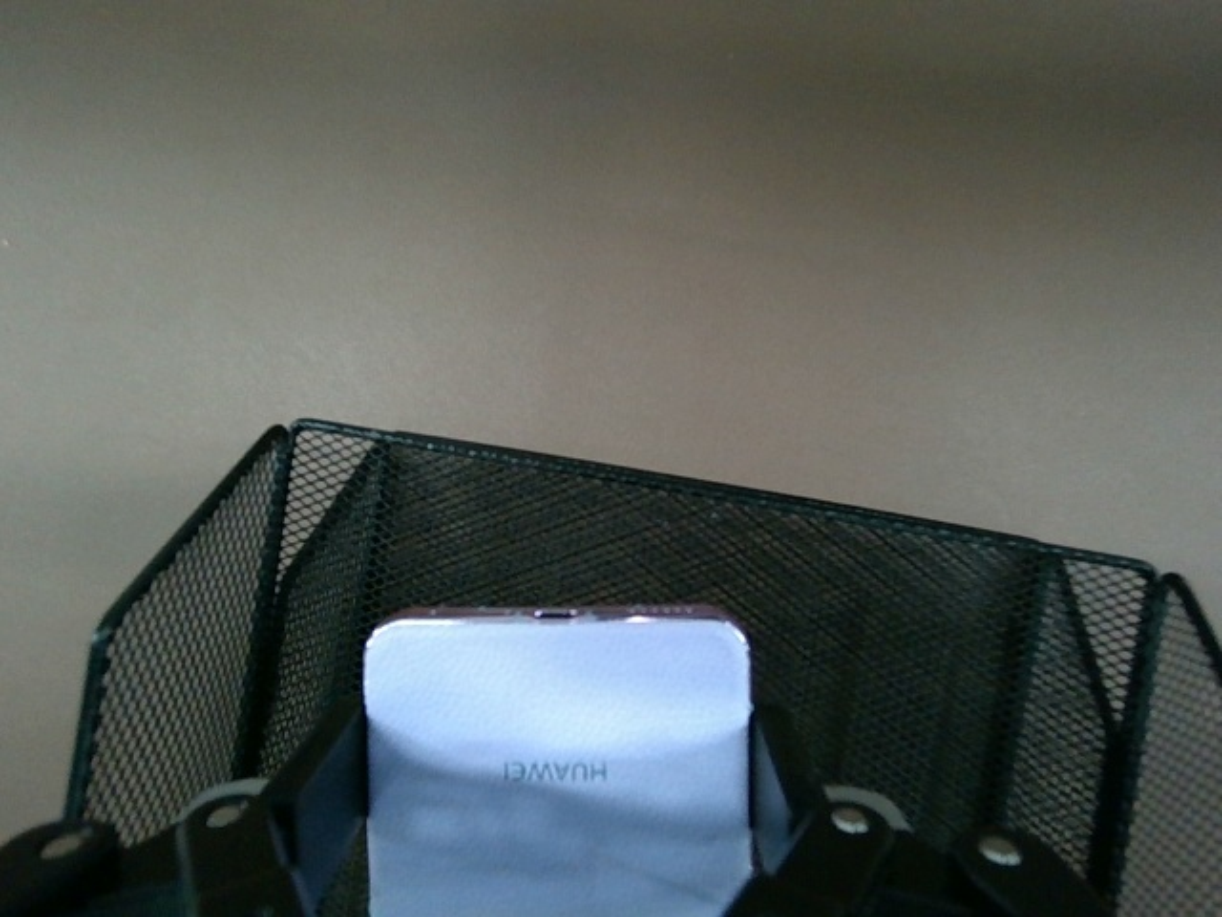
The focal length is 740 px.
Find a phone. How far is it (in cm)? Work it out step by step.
Position in the image: (558, 749)
Edge pixels: (369, 764), (748, 760)
Size in the image = √((748 - 369)² + (764 - 760)²) = 379 px
Physical size ≈ 7.1 cm
Depth = focal length · physical size / size in the image = 740 · 7.1 / 379 = 13.9 cm
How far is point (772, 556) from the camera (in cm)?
26.4
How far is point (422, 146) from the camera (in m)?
0.28
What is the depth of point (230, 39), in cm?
28.6
